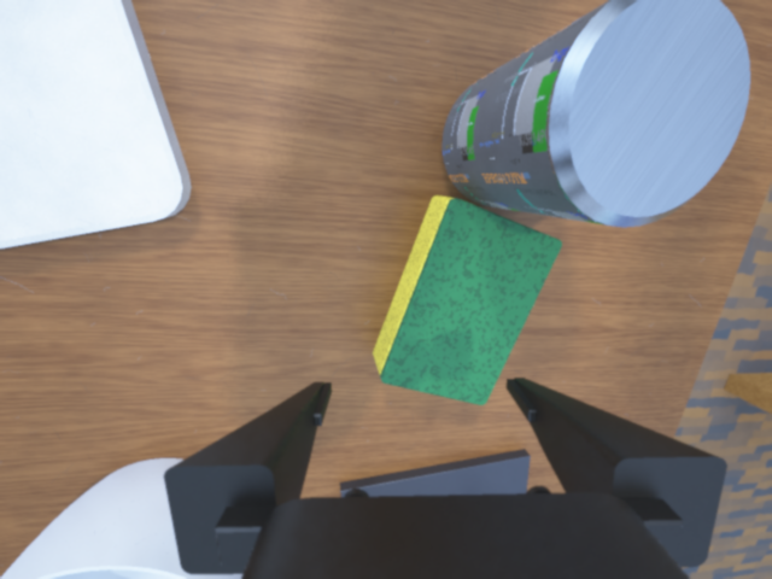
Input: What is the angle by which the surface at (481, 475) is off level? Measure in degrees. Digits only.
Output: 0
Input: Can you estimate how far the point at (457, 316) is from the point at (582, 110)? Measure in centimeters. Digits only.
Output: 12.2
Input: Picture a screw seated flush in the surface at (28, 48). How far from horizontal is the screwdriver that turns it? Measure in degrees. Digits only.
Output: 90
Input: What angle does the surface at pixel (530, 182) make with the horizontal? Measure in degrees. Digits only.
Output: 90
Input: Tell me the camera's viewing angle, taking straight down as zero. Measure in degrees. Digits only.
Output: 20
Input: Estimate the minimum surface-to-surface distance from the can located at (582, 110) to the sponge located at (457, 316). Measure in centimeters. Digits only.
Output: 0.4
